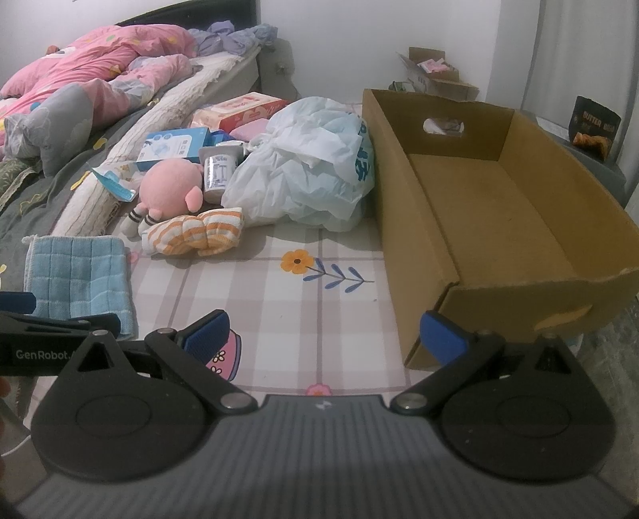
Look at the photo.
- I want to know how far the cardboard box near column 499, row 208 is from the camera. I need it in inches. Leave out the unit.
= 15
- Distance, the spot at pixel column 294, row 490 to the cardboard box near column 499, row 208? I need it in inches. Leave out the unit.
= 18
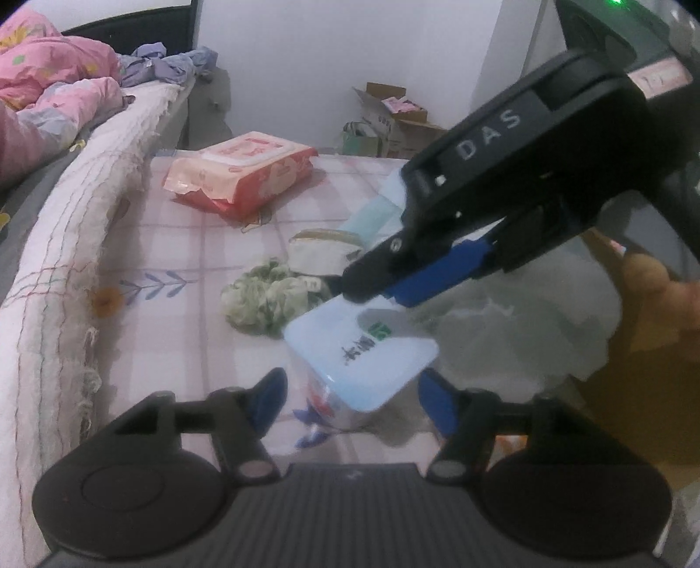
- I want to know how far the checked sheet near column 183, row 244 is from the camera. I need it in inches. Leave out the unit.
= 11
- Distance, the spot at pixel column 319, row 104 to the checked sheet near column 183, row 244? I need it in inches. Leave out the unit.
= 69
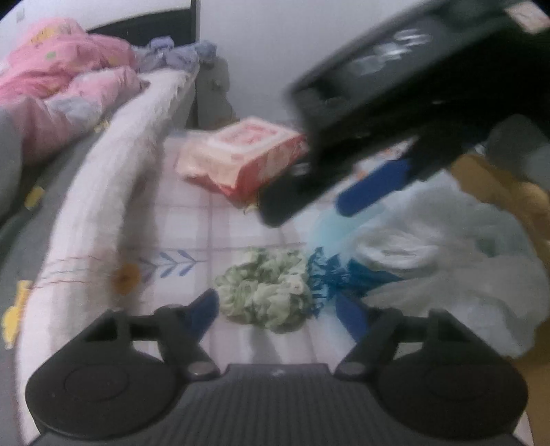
- I want to know how far the green-and-white scrunchie near column 266, row 289 is from the camera. I need it in inches. Leave out the unit.
= 8
- Distance, the checked floral tablecloth near column 212, row 236 to the green-and-white scrunchie near column 266, row 289? I need it in inches. Leave out the unit.
= 4
